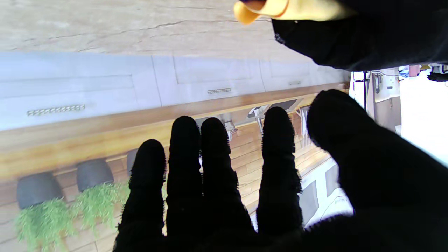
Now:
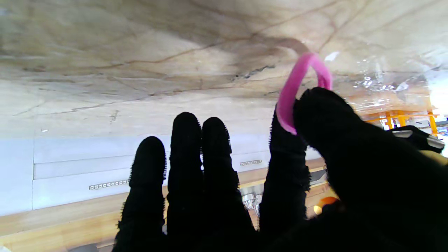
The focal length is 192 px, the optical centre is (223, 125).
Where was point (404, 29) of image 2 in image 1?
out of view
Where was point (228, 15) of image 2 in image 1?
out of view
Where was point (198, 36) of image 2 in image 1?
out of view
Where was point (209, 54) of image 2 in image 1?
out of view
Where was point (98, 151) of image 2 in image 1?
[29, 70]
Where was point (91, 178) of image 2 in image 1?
[27, 102]
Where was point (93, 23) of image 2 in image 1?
out of view
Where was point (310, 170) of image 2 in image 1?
[280, 100]
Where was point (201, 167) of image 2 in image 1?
moved
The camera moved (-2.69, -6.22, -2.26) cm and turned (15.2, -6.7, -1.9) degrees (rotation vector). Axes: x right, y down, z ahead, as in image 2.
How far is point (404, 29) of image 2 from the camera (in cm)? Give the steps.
Same point in image 1: out of view, so can't triangulate
Depth by eye ≈ 9.1 cm
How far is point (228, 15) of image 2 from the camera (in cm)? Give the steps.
Same point in image 1: out of view, so can't triangulate
Depth by eye ≈ 7.3 cm
